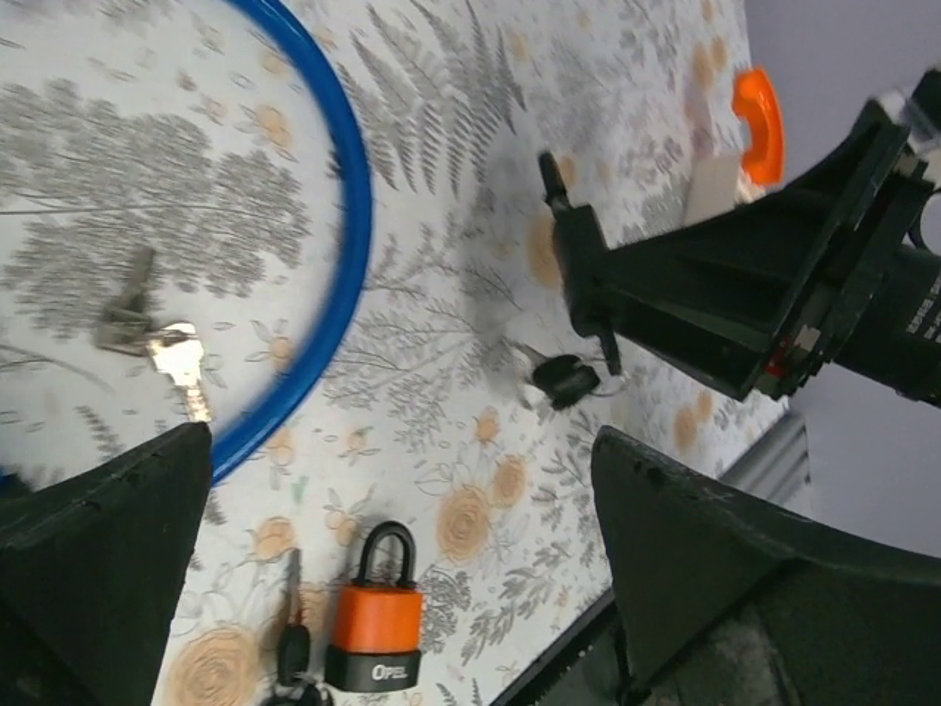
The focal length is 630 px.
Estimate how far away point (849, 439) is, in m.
0.672
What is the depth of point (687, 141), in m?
0.515
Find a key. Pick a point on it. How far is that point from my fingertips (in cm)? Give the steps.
Where the fingertips would meet: at (395, 439), depth ≈ 14.9 cm
Key: at (174, 346), depth ≈ 23.8 cm
Forward = object depth − fingertip depth = 23.8 − 14.9 = 8.9 cm
Right of the fingertips ≈ -8.4 cm
Down from the fingertips ≈ -2.4 cm
Total distance = √(forward² + right² + down²) = √(8.9² + (-8.4)² + (-2.4)²) = 12.5 cm
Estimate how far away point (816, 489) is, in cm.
71.1
